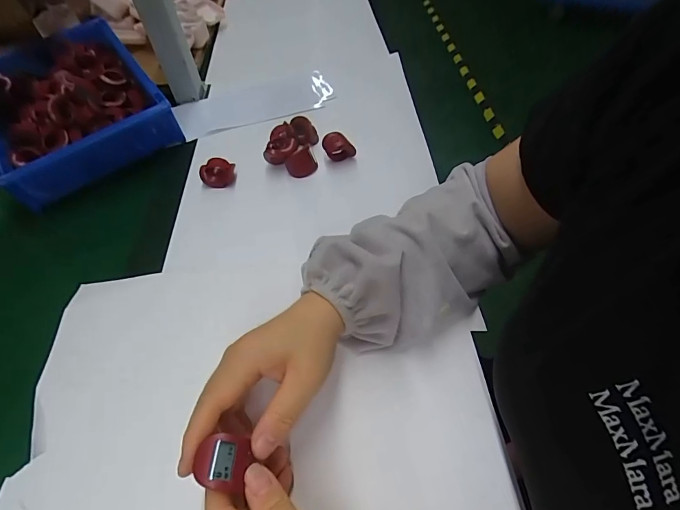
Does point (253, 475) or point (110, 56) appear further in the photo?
point (110, 56)

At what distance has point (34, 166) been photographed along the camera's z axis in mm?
445

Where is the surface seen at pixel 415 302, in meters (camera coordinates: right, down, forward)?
(0.059, 0.037, 0.304)

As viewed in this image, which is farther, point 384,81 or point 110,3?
point 384,81

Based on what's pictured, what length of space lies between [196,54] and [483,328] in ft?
2.06

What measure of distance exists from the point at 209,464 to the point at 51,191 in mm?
424

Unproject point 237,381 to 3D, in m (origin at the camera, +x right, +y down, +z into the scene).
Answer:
(-0.065, 0.080, 0.247)

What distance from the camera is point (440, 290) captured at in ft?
1.03

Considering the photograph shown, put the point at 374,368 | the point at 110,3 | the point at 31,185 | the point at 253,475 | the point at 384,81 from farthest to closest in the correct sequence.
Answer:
the point at 384,81
the point at 110,3
the point at 31,185
the point at 374,368
the point at 253,475

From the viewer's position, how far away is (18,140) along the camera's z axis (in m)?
0.48

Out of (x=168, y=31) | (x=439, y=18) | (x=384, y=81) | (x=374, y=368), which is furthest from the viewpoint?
(x=439, y=18)

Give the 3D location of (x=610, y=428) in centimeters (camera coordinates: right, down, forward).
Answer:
(13.1, 8.4, 18.9)

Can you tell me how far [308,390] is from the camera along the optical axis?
10.02 inches

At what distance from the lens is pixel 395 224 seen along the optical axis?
34.4 centimetres

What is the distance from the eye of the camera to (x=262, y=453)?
0.792 feet

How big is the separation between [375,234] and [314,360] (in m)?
0.12

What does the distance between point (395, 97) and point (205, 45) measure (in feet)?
2.71

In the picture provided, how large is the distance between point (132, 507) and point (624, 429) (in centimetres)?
58.0

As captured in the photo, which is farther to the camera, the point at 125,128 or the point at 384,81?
the point at 384,81

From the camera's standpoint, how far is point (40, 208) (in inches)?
19.26

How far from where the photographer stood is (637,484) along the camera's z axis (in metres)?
0.17

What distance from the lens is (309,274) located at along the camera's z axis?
1.017 ft

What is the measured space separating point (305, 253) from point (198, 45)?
26.81 inches
